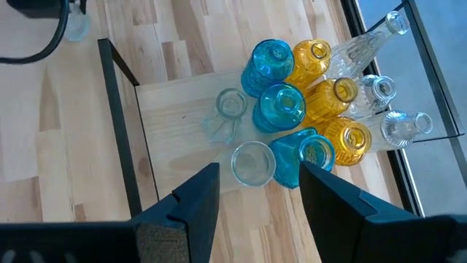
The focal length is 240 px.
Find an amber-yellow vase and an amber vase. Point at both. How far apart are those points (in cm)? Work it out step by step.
Amber-yellow vase: at (347, 134), depth ≈ 32.0 cm
Amber vase: at (330, 97), depth ≈ 32.4 cm
Difference in the image plane ≈ 5.5 cm
Depth difference = 32.4 - 32.0 = 0.4 cm
Distance = √(difference in the image plane² + depth difference²) = √(5.5² + 0.4²) = 5.5 cm
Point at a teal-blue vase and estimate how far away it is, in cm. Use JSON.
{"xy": [302, 146], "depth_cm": 27.2}
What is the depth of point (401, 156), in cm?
48.2
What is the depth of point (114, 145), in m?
0.395
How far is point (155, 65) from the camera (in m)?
0.432
